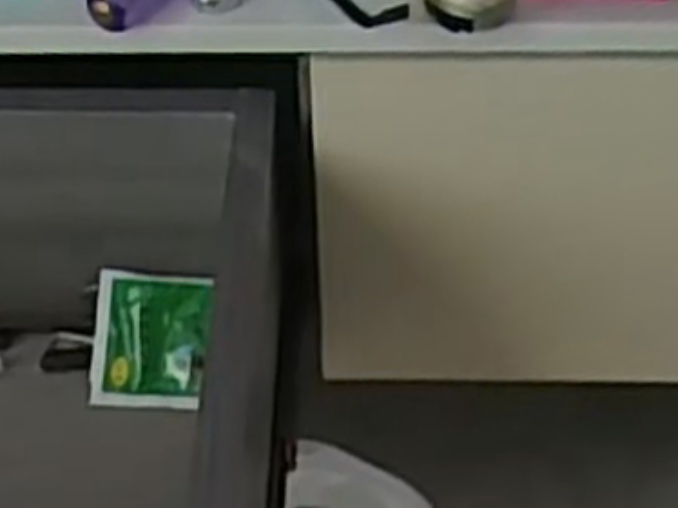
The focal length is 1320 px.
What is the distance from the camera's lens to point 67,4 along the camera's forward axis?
572mm

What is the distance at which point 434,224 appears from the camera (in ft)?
2.317

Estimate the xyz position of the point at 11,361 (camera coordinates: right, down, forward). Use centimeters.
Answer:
(-17.1, 5.6, 68.4)

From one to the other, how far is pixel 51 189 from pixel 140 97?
100mm

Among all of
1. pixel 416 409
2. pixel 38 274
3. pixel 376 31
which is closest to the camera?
pixel 376 31

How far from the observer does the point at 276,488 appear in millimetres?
623

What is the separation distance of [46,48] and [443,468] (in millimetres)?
476

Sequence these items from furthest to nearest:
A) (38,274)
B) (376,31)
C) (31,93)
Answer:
(38,274)
(31,93)
(376,31)

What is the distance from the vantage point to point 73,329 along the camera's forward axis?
0.702m

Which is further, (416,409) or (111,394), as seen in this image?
(416,409)

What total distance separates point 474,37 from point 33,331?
29.3 cm

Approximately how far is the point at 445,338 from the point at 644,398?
318 millimetres

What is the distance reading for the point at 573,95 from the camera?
0.672 meters

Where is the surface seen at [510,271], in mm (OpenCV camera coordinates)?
(94, 10, 726)

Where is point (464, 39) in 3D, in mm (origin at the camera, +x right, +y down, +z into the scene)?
(52, -88, 548)

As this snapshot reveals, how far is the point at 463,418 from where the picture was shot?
3.170ft

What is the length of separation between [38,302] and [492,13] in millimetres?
312

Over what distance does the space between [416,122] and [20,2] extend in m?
0.207

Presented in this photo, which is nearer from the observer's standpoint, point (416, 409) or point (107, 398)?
point (107, 398)

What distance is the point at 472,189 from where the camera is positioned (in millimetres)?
694

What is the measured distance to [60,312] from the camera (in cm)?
71.5

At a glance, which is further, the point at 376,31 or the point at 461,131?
the point at 461,131

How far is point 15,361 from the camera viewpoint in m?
0.685
